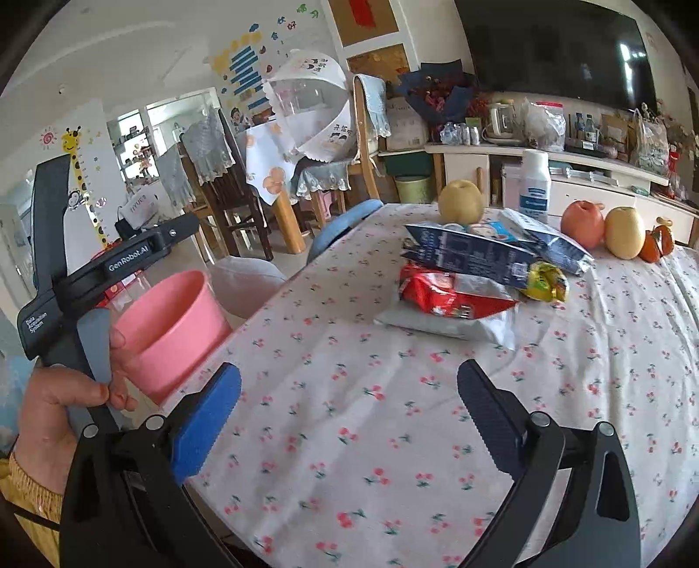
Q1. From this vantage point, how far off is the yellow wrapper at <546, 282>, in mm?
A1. 232 millimetres

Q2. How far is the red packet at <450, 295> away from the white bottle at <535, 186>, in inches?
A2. 9.4 inches

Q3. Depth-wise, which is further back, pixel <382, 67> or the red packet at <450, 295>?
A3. pixel <382, 67>

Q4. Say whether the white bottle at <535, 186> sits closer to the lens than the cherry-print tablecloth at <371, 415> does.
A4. no

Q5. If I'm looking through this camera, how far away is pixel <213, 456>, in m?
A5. 0.179 metres

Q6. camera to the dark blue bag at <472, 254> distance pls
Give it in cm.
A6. 22.5 centimetres

